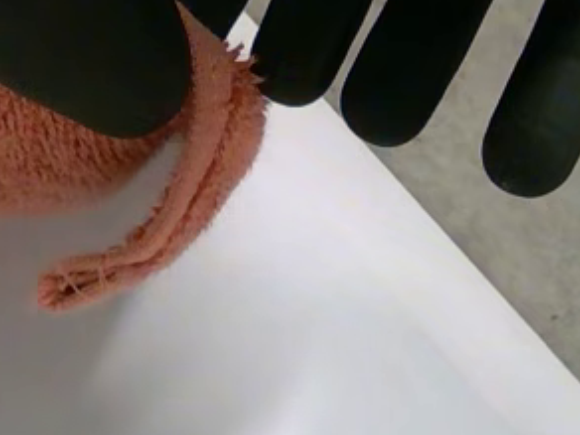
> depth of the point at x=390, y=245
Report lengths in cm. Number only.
49
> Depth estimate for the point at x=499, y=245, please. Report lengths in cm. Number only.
59
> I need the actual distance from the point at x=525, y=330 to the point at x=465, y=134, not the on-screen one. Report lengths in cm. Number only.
15
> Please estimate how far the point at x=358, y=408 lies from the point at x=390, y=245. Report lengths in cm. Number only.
18
